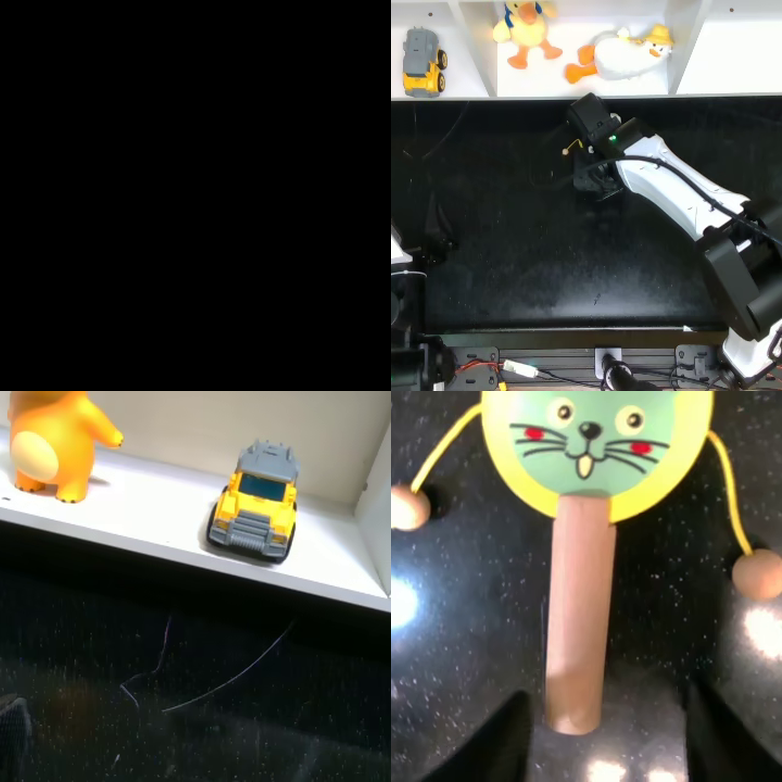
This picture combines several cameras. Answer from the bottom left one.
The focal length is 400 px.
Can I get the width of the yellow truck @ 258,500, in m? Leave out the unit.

0.054

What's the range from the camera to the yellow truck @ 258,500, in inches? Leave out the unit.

10.9

